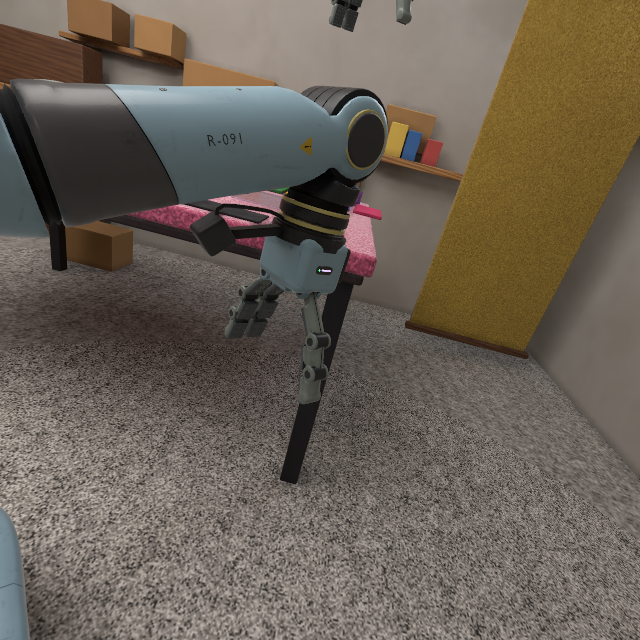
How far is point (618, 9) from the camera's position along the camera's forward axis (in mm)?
1564

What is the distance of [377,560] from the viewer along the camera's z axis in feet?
3.189

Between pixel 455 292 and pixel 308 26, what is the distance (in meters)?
1.761

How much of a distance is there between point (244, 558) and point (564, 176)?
6.997 feet

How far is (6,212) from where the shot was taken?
173 mm

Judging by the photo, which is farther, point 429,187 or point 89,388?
point 429,187

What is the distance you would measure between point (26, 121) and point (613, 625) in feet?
4.924

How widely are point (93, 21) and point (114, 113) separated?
8.897 ft

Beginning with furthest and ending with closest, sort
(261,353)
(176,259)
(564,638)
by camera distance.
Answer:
(176,259) → (261,353) → (564,638)

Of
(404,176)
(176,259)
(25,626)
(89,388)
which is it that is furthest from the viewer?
(176,259)

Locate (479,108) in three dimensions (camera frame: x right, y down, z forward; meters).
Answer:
(0.954, -1.265, 2.191)

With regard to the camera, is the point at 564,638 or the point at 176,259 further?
the point at 176,259

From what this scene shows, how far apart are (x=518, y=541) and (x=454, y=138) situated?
2.145m

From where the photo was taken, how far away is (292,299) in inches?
97.36

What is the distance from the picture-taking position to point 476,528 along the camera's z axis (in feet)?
3.735

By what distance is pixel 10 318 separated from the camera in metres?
1.553

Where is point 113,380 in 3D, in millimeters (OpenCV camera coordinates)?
(-766, 224, 1358)

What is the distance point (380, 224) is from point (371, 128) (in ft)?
7.626

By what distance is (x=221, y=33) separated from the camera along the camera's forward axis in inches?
85.82

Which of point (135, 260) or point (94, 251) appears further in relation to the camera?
point (135, 260)

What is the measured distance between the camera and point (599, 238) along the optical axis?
2.182 metres

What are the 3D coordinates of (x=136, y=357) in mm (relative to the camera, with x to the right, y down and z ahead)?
(-758, 155, 1513)

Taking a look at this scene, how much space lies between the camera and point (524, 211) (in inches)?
75.34
